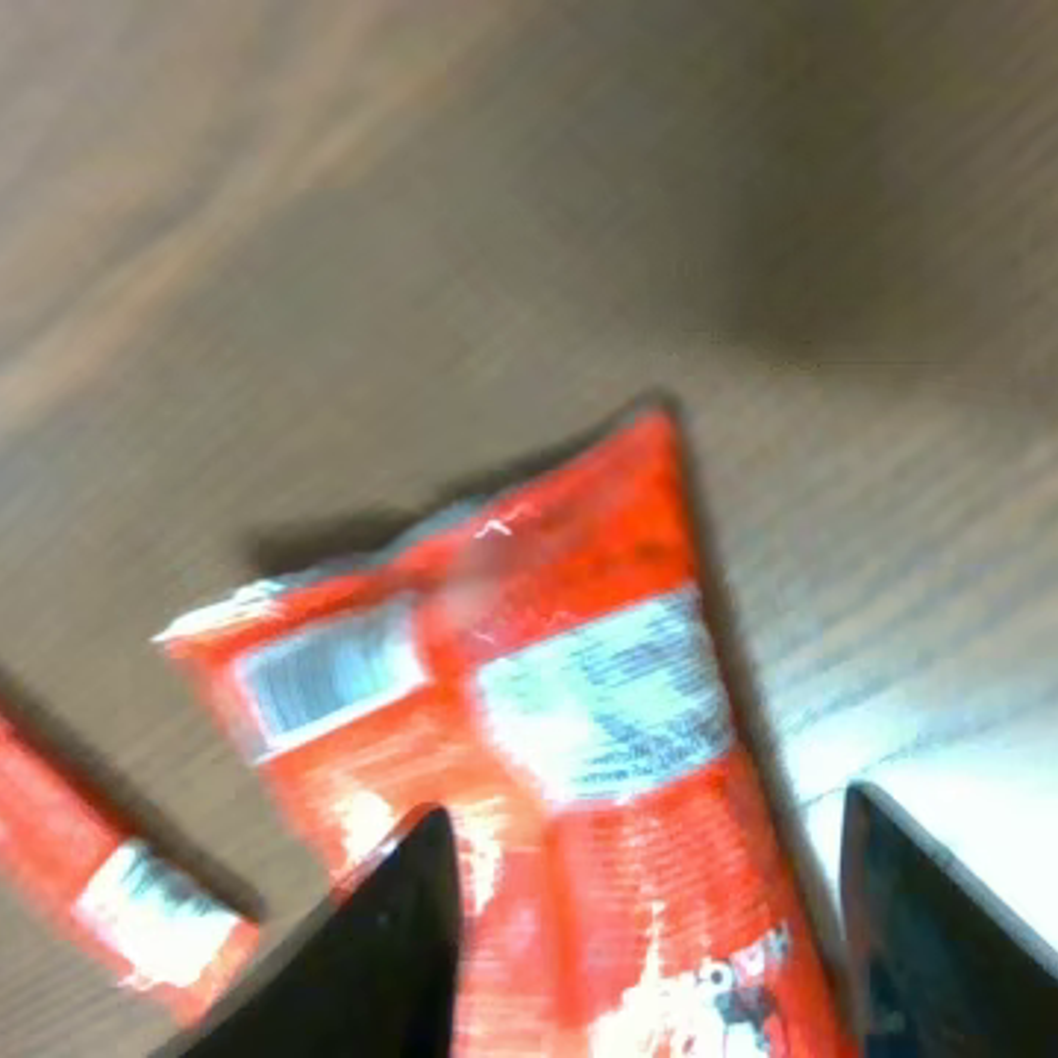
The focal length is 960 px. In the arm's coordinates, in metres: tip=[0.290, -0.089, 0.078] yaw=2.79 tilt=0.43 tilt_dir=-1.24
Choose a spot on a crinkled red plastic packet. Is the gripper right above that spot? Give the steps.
Crinkled red plastic packet: at (474, 674)
Going straight down, the gripper lands at: (769, 656)
Error right in the picture: about -0.049 m
Error up in the picture: about 0.000 m
Picture right, in the arm's axes = (cos(yaw), sin(yaw)) = (cos(2.79), sin(2.79)) = (-0.939, 0.344)
Picture up, in the arm's axes = (-sin(yaw), cos(yaw)) = (-0.344, -0.939)
Move = error right * picture right + error up * picture up = -0.049 * (-0.939, 0.344) + 0.000 * (-0.344, -0.939) = (0.046, -0.017) m
New position = tip + move = (0.290, -0.089) + (0.046, -0.017) = (0.336, -0.106) m
Distance to move = sqrt(0.046^2 + (-0.017)^2) = 0.049 m
Lined up (within 0.02 m)? 0.049 >= 0.02, so no
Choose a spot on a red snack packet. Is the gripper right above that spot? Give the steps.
Red snack packet: at (121, 900)
Going straight down, the gripper lands at: (769, 656)
Error right in the picture: about -0.154 m
Error up in the picture: about -0.069 m
Picture right, in the arm's axes = (cos(yaw), sin(yaw)) = (cos(2.79), sin(2.79)) = (-0.939, 0.344)
Picture up, in the arm's axes = (-sin(yaw), cos(yaw)) = (-0.344, -0.939)
Move = error right * picture right + error up * picture up = -0.154 * (-0.939, 0.344) + (-0.069) * (-0.344, -0.939) = (0.168, 0.012) m
New position = tip + move = (0.290, -0.089) + (0.168, 0.012) = (0.458, -0.077) m
Distance to move = sqrt(0.168^2 + 0.012^2) = 0.168 m
Lined up (within 0.02 m)? 0.168 >= 0.02, so no
